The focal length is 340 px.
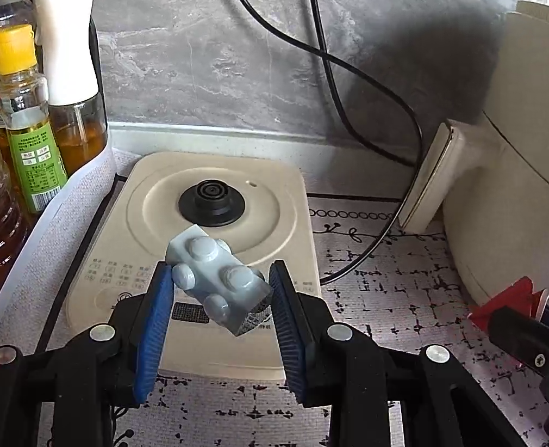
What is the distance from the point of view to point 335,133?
13.85 inches

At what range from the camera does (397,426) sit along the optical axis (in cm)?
18.6

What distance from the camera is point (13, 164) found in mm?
209

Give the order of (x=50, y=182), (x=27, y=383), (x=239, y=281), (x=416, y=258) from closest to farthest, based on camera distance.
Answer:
(x=27, y=383) < (x=239, y=281) < (x=50, y=182) < (x=416, y=258)

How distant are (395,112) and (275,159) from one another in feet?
0.478

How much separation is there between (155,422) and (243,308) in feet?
0.409

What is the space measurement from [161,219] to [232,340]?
4.75 inches

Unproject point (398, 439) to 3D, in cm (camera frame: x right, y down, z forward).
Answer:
(8.8, 14.4, 17.8)

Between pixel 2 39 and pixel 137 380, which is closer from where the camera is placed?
pixel 137 380

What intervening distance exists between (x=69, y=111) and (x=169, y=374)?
8.96 inches

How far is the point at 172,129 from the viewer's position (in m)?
0.333

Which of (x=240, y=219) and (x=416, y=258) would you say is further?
(x=416, y=258)

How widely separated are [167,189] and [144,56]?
137 mm

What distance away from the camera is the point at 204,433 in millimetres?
172

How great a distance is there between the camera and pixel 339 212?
13.72 inches

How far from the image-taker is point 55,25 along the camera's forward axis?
0.186m

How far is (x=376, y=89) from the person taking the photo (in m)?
0.321

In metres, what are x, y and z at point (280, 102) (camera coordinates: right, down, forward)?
(0.008, -0.123, 0.328)

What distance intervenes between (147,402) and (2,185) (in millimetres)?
182

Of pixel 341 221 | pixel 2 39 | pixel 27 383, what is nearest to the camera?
pixel 27 383

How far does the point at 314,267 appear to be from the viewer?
9.75 inches

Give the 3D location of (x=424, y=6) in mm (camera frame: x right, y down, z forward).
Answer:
(163, -208, 261)

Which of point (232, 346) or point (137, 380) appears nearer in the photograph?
point (137, 380)
